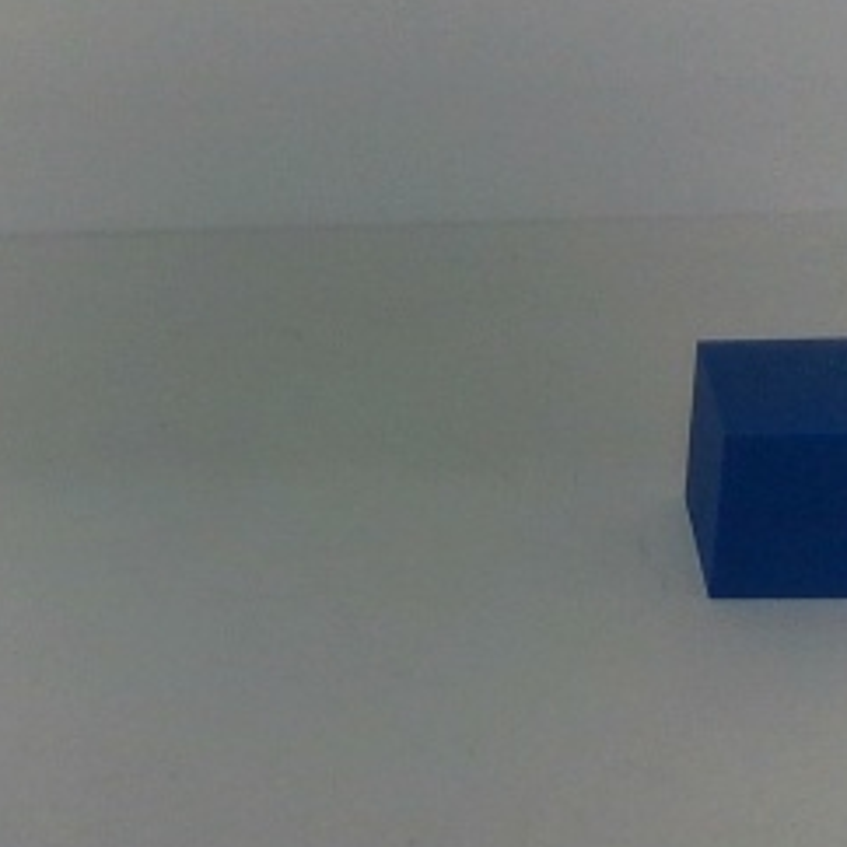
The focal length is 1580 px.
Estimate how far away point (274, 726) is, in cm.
38.7
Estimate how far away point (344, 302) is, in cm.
58.1
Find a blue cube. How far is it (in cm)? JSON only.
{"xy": [810, 425], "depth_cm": 39.0}
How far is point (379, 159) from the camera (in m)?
0.63
